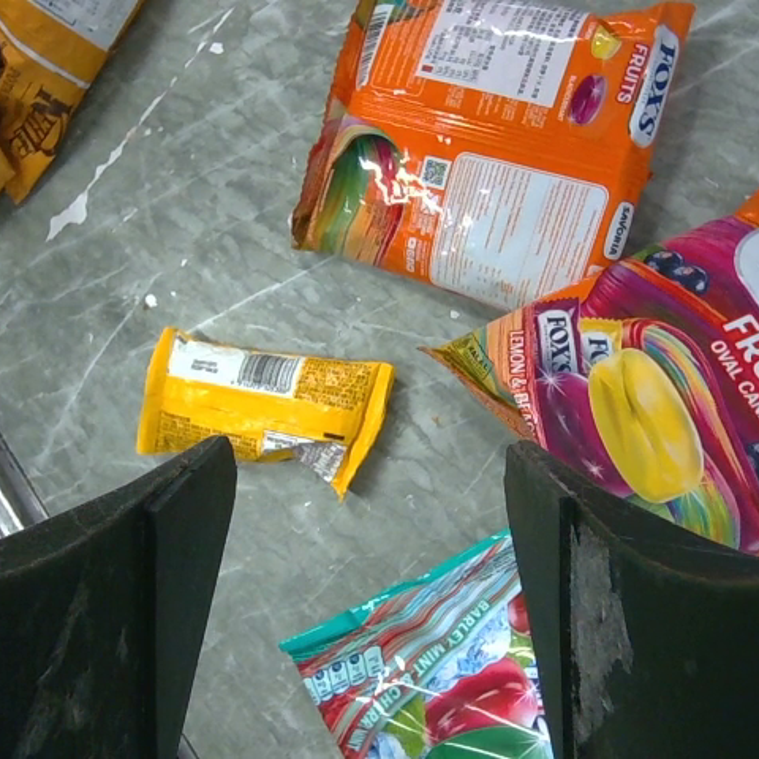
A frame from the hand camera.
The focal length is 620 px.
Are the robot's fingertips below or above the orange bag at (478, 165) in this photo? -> below
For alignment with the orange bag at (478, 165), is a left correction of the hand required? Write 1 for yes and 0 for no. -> 0
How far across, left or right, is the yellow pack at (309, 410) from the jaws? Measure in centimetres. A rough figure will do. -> 4 left
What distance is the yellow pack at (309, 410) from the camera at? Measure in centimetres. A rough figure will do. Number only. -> 28
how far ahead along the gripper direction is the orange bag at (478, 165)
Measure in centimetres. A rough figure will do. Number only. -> 14
